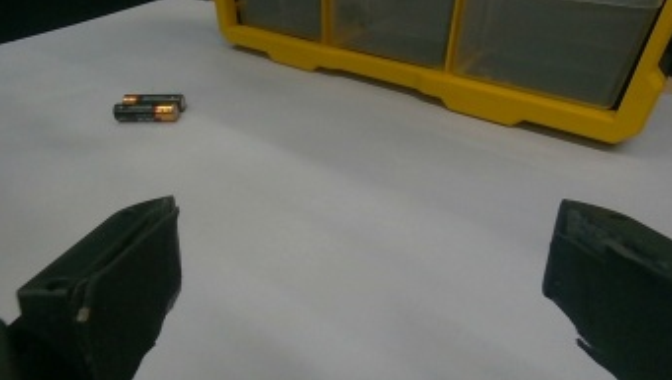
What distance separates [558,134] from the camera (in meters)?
0.32

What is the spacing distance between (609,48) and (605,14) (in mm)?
21

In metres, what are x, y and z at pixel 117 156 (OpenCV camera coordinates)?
(-0.160, -0.024, 0.305)

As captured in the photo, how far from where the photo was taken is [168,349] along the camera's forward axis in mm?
184

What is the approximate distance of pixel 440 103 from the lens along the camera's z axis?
1.168 feet

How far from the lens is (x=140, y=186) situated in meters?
0.28

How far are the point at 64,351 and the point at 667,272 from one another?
0.297 ft

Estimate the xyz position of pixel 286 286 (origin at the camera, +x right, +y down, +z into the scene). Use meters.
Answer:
(-0.025, 0.048, 0.210)

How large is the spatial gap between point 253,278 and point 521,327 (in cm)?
12.7

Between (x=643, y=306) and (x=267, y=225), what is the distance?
197mm

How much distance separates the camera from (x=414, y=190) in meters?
0.27

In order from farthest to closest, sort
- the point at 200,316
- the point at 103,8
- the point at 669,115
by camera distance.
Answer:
1. the point at 103,8
2. the point at 669,115
3. the point at 200,316

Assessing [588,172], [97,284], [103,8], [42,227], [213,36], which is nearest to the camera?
[97,284]

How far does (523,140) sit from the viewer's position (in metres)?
0.31

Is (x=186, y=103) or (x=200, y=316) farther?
(x=186, y=103)

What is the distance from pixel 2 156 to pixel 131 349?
0.33 metres

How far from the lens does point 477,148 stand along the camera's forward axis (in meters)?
0.30

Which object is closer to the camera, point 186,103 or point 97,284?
point 97,284

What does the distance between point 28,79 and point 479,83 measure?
0.43 m

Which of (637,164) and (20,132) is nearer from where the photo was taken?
(637,164)

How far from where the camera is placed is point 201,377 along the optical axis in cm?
17.4

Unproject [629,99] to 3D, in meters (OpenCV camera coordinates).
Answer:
(0.184, -0.057, 0.275)

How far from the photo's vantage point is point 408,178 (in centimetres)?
27.8
